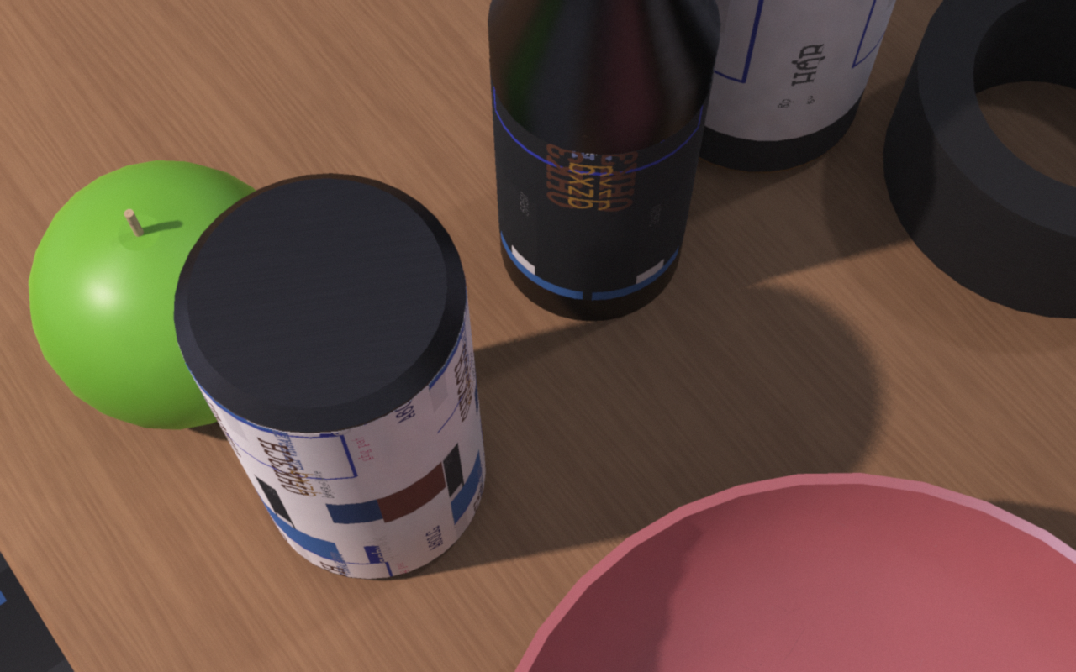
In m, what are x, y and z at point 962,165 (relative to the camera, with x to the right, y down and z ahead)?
(0.126, -0.051, 0.408)

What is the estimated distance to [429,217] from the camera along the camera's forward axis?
31.8 centimetres

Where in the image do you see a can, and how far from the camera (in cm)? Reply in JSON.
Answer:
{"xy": [340, 368], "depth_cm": 29.8}

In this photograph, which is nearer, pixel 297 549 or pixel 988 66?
pixel 297 549

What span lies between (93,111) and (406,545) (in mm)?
205

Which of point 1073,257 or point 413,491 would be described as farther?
point 1073,257

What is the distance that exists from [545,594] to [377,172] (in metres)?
0.156

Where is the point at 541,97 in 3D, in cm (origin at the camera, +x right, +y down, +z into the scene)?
(0.1, -5.9, 34.0)

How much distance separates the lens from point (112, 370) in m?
0.371

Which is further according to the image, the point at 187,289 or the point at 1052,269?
the point at 1052,269

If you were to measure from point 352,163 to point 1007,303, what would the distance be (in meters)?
0.220

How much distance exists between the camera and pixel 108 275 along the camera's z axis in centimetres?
36.7

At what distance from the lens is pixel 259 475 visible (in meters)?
0.339

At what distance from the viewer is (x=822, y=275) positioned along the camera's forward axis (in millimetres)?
446

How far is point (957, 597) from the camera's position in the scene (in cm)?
37.7

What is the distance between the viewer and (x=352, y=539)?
36.4 cm

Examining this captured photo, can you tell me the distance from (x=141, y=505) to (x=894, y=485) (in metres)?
0.219

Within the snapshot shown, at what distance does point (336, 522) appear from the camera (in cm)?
35.2
